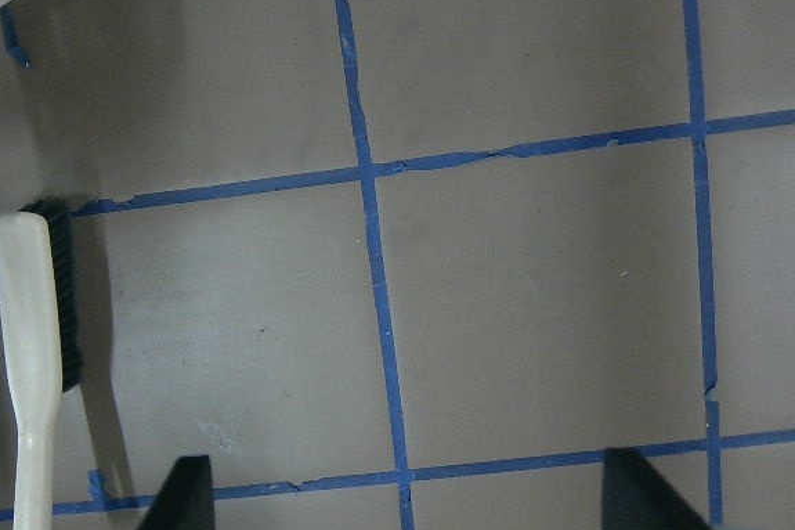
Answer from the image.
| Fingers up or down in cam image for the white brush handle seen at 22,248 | Up |
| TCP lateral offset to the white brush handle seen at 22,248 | 236mm left |
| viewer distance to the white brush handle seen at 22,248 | 432mm |
